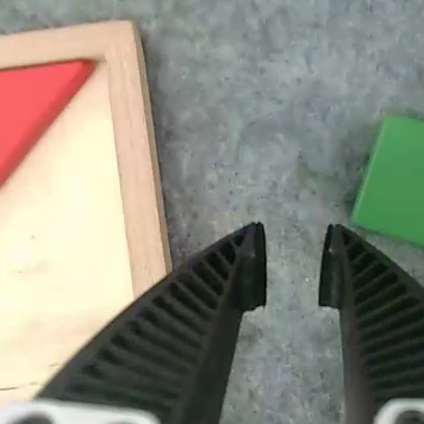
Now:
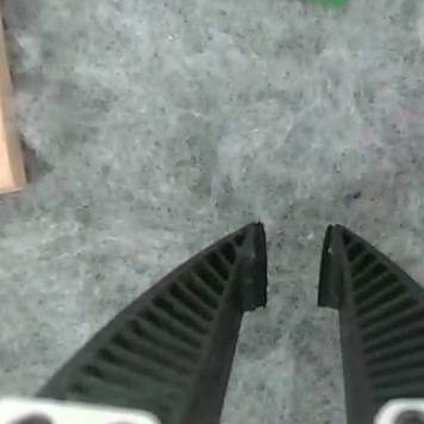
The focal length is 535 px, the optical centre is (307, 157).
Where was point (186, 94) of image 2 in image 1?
[319, 332]
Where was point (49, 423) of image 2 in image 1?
on the gripper
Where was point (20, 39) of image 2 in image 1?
hidden
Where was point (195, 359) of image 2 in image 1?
on the gripper
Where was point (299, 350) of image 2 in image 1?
out of view
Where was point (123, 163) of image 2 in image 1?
[265, 393]
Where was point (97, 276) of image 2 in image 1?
out of view
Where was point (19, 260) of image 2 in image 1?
out of view
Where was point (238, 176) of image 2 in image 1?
hidden
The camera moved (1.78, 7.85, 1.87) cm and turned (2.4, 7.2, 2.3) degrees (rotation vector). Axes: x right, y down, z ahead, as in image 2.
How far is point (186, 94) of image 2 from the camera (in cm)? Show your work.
Same point in image 1: (319, 332)
Lens distortion: small
Without the rotation = (319, 332) rotated by (-2.4, -7.2, -2.3) degrees = (259, 359)
Parallax in y = 359 - 94 = 265 px
Pixels from centre = 359 - 157 = 202 px
Depth = (focal length * move down - pixels from centre * move ahead) / parallax = (535 * 7.85 - 202 * 1.87) / 265 = (4199.75 - 377.74) / 265 = 3822.01 / 265 = 14.4 cm
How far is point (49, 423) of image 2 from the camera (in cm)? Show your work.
Same point in image 1: it moves with the camera, so can't triangulate
Estimated depth ≈ 7.1 cm
